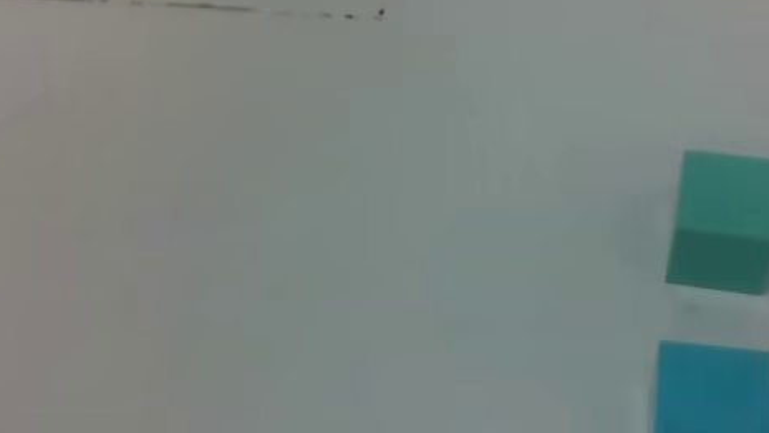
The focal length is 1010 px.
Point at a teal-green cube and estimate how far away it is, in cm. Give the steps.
Pixel: (726, 221)
Edge pixels: (720, 287), (738, 157)
Apparent size = sqrt((738 - 720)^2 + (287 - 157)^2) = 131 px
True size ≈ 5.2 cm
Depth = focal length * true size / apparent size = 1010 * 5.2 / 131 = 40.1 cm
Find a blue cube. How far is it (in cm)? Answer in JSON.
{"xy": [713, 418], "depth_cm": 33.9}
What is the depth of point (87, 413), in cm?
39.1
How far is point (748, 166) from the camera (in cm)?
39.9
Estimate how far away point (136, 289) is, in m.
0.42
